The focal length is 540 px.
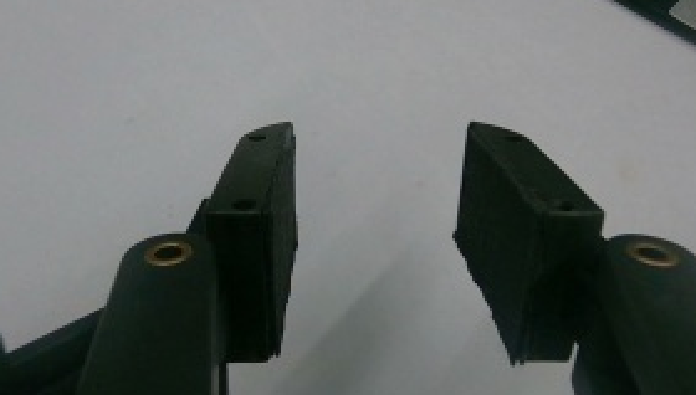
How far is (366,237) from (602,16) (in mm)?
137

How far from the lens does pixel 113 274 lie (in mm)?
134

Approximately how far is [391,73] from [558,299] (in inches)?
4.56

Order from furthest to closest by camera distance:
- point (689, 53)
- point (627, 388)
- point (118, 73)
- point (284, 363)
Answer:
point (689, 53) → point (118, 73) → point (284, 363) → point (627, 388)

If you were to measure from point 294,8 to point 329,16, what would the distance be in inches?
0.52

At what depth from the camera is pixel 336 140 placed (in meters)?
0.163

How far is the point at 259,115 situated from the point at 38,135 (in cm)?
6.4

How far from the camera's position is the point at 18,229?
0.139 m

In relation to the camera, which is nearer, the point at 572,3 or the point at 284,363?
the point at 284,363

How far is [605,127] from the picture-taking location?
0.568 feet

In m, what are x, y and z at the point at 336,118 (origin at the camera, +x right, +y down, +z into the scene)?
(-0.003, -0.025, 0.168)

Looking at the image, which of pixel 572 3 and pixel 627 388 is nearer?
pixel 627 388

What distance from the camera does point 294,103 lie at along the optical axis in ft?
0.557

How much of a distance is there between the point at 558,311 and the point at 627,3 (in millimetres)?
176

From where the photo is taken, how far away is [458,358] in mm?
128

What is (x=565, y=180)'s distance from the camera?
0.086 m

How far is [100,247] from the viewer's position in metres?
0.138

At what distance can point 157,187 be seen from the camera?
149 mm

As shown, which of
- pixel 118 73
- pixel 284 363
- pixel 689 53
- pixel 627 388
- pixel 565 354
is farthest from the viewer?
pixel 689 53

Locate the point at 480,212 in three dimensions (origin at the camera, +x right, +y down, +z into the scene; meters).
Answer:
(0.024, 0.003, 0.097)

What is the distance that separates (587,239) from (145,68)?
0.483 feet

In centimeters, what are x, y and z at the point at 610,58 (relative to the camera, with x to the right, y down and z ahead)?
(9.4, -5.0, 19.2)

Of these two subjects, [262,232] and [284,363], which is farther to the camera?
[284,363]
